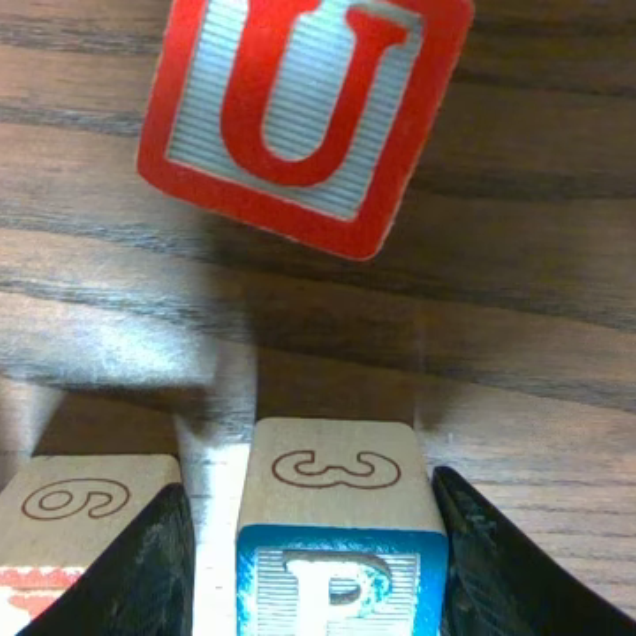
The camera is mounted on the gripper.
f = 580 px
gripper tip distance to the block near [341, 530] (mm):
20
